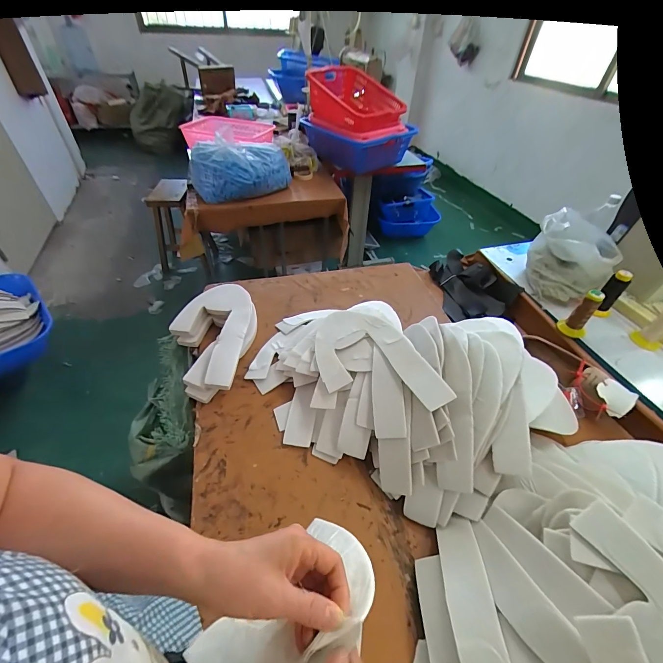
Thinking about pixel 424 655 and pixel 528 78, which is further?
pixel 528 78

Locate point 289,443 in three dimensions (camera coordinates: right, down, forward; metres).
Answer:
(-0.084, 0.221, 0.654)

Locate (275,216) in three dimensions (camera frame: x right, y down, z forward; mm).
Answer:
(-229, -471, 1345)

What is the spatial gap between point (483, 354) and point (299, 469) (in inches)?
16.24

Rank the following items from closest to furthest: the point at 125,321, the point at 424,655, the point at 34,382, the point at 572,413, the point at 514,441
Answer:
the point at 424,655
the point at 514,441
the point at 572,413
the point at 34,382
the point at 125,321

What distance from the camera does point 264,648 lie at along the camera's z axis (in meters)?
0.288

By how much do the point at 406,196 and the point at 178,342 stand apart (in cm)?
178.9

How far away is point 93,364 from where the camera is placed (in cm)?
155.5

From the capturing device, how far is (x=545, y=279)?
887 millimetres

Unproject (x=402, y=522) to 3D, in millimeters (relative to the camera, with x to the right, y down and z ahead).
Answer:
(124, 330, 571)

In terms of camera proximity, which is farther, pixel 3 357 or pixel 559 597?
pixel 3 357

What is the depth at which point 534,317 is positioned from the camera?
2.875ft

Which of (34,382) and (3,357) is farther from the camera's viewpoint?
(34,382)

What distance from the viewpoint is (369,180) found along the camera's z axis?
1.434 meters

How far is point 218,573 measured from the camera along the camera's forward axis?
0.263 meters

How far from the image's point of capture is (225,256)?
212.8 cm

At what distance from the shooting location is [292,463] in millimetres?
632

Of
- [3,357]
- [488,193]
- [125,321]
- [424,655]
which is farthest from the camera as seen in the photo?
[488,193]

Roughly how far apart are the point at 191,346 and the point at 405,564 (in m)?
0.652

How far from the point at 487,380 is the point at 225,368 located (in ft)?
1.715

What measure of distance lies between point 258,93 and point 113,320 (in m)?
1.515

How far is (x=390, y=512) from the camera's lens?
581 millimetres

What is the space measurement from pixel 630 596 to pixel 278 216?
4.521ft
